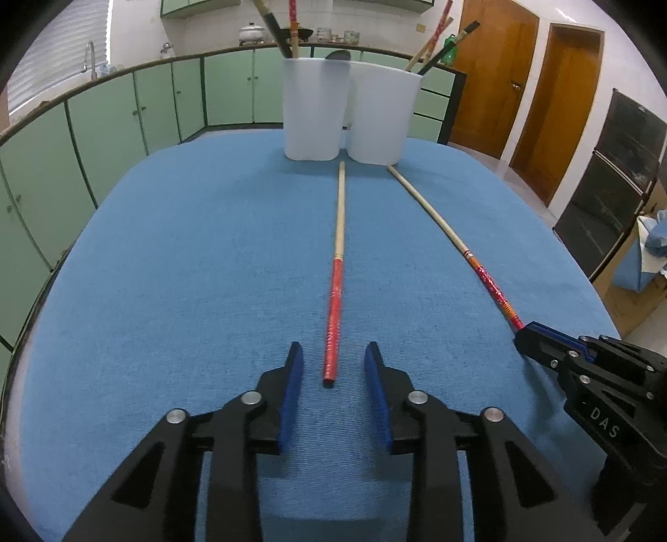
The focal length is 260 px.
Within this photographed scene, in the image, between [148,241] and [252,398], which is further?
[148,241]

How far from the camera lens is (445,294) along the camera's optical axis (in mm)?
160

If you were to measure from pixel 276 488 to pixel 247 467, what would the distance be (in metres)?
0.053

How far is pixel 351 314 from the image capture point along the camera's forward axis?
0.470 feet

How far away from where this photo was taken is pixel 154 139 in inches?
44.91

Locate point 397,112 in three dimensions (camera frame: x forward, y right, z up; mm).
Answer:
(224, 69, 184)

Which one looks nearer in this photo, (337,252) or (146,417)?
(146,417)

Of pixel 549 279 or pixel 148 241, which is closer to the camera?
pixel 148 241

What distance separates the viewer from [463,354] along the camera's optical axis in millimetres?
132

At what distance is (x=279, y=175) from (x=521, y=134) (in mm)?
2949

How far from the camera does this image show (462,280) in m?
0.170

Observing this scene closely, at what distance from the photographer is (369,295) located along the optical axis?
6.04 inches

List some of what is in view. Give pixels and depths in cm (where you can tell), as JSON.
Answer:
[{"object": "black oven", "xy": [613, 166]}, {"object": "blue tablecloth", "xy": [187, 249], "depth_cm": 16.3}]

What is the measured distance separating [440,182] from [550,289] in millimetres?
177

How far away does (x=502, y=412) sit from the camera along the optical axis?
0.204 feet

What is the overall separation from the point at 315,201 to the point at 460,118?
271.6 cm

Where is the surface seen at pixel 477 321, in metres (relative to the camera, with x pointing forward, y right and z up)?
(0.148, 0.095, -0.025)

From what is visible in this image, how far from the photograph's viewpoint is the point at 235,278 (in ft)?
0.496
